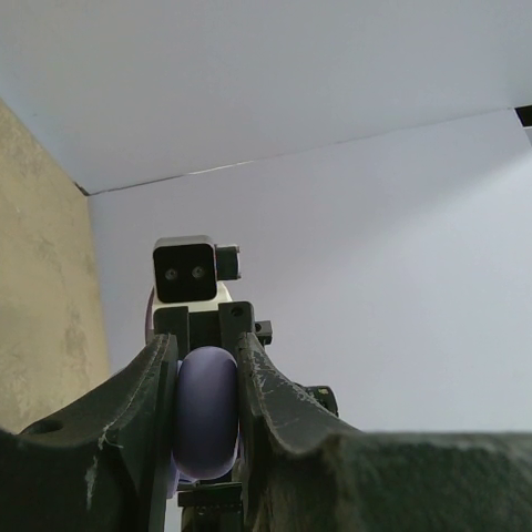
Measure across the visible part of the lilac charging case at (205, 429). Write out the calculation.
Real size ≈ 3.9 cm
Edge pixels: (203, 478), (211, 346)
Size in pixels = √((211 − 203)² + (478 − 346)²) = 132 px
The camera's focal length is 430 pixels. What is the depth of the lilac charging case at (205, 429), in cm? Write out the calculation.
Distance = focal length × real size / size in pixels = 430 × 3.9 / 132 = 12.7 cm
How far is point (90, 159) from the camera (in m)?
0.767
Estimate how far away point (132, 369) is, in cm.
10.7
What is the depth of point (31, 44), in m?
0.512
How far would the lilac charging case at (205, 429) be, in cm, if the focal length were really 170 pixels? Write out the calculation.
Distance = focal length × real size / size in pixels = 170 × 3.9 / 132 = 5.0 cm
